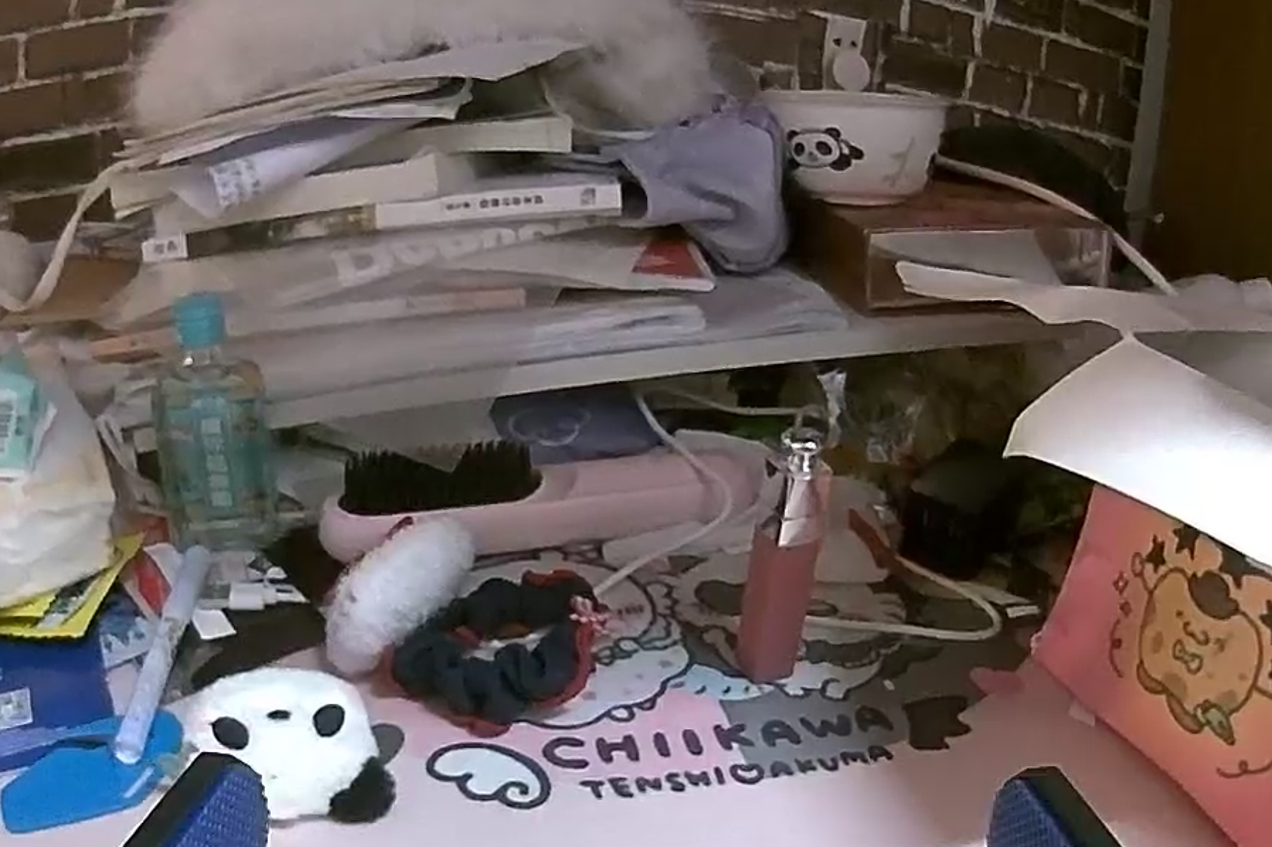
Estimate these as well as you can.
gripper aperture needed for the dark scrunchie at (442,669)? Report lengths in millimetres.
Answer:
About 74 millimetres across.
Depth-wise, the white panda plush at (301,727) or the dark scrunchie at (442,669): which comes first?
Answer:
The nearer one is the white panda plush.
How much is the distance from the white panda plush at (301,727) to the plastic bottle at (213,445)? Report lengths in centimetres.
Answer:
About 17.1 centimetres, straight-line.
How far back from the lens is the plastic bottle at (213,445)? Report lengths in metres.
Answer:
Close to 0.352 metres.
